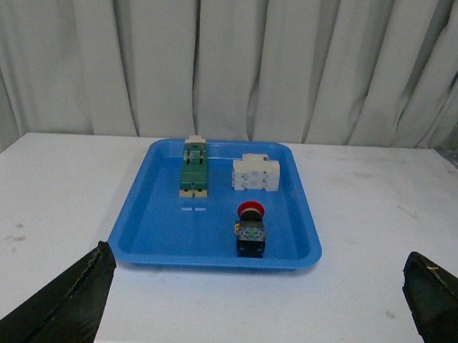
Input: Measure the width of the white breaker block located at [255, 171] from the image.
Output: About 8 centimetres.
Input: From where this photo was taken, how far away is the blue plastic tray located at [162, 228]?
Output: Maybe 52 centimetres.
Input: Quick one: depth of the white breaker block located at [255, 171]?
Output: It's about 59 centimetres away.
